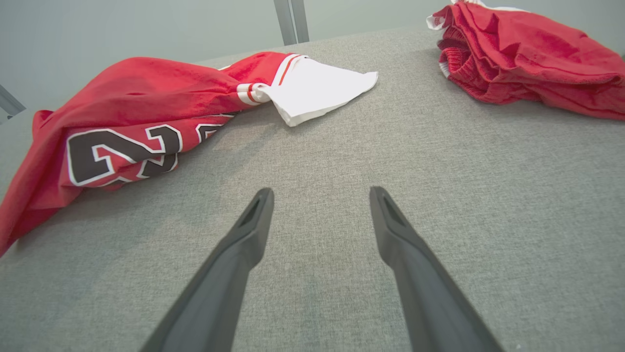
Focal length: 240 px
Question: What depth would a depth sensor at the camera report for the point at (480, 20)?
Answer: 22.6 cm

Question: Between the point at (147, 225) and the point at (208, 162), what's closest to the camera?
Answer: the point at (147, 225)

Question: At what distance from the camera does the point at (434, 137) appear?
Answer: 21.1 cm

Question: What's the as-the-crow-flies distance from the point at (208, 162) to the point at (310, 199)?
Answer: 11.0 cm

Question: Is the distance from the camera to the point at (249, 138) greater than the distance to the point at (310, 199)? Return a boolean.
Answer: true

